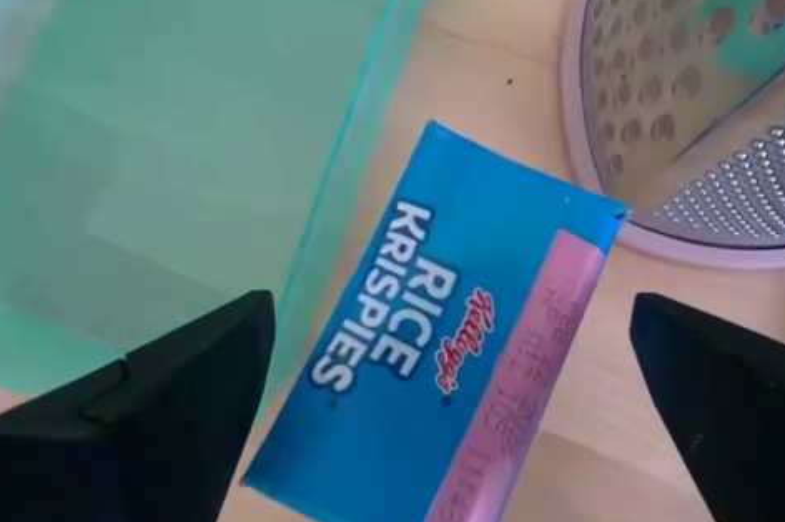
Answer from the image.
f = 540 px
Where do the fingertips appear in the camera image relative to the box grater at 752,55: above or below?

The fingertips appear below the box grater at 752,55 in the camera image.

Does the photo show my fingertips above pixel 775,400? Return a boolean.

True.

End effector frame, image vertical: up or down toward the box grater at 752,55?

Up.

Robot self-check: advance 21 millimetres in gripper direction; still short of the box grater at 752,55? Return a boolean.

true

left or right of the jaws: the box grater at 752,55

From what I can see, right.

